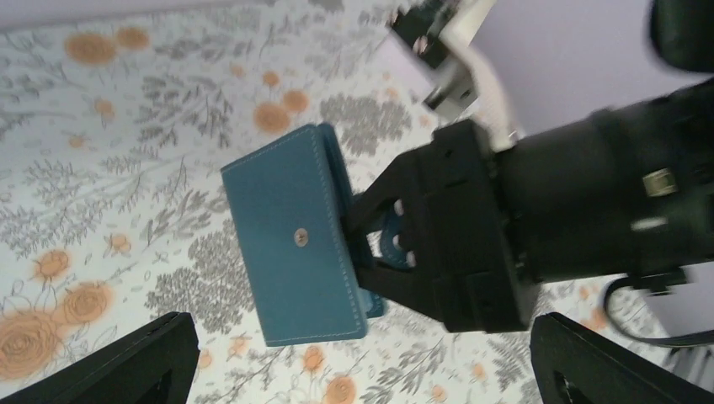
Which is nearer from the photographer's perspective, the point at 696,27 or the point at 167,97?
the point at 696,27

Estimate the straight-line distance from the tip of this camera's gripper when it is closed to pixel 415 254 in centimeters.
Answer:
4.9

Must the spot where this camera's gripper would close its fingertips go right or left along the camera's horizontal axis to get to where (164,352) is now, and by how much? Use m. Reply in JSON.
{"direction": "left", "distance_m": 0.047}

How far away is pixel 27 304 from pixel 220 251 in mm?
136

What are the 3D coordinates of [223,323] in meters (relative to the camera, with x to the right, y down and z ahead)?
(-0.115, 0.104, 0.308)

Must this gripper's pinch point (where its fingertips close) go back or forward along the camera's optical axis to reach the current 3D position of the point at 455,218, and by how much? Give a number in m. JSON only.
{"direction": "forward", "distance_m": 0.022}

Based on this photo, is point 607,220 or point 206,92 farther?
point 206,92

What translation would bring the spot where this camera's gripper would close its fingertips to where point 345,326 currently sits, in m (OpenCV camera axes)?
(-0.008, 0.024, 0.073)

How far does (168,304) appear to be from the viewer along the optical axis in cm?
29.7

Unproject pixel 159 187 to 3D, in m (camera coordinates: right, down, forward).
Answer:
(-0.180, -0.012, 0.328)

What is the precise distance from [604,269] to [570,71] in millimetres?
551

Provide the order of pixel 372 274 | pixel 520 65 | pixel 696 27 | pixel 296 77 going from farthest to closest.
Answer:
pixel 520 65 > pixel 296 77 > pixel 372 274 > pixel 696 27

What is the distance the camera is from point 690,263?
10.8cm

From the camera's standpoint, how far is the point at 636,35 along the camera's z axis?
0.481m

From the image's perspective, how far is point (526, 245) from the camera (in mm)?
119

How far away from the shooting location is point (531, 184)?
11.6 cm

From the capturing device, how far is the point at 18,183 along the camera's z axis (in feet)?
0.936

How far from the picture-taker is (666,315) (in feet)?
1.848

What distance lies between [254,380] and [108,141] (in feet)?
0.808

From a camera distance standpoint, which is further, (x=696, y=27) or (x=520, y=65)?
(x=520, y=65)

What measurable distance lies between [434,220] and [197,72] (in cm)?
35.7

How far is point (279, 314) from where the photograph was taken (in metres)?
0.191

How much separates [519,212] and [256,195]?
5.14 inches

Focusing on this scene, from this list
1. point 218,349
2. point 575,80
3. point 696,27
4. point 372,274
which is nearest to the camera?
point 696,27

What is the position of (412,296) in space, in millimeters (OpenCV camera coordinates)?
(21, 38, 143)

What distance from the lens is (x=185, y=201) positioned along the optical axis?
1.092 feet

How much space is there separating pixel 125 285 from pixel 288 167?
8.04 inches
